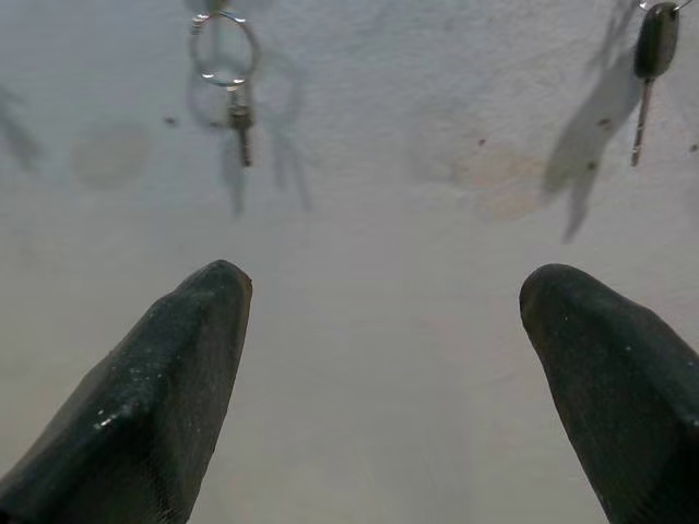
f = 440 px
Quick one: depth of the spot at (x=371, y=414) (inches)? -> approximately 14.7 inches
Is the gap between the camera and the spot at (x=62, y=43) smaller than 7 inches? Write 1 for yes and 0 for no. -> 0
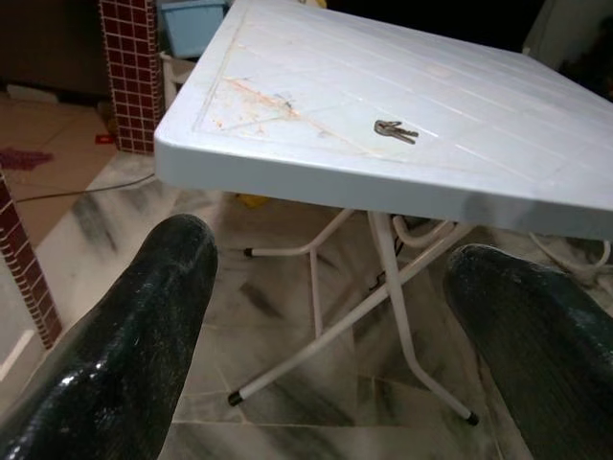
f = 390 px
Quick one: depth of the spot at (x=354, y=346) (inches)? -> approximately 40.8 inches
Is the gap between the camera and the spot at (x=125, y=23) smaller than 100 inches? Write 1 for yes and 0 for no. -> 1
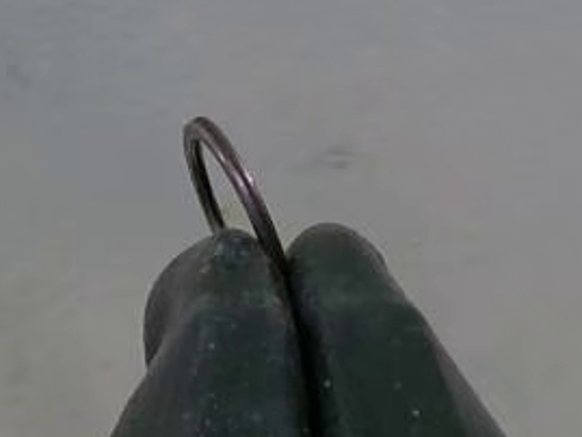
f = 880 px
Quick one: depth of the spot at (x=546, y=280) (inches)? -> approximately 20.0 inches
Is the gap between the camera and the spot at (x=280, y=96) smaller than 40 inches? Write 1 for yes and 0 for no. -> 1
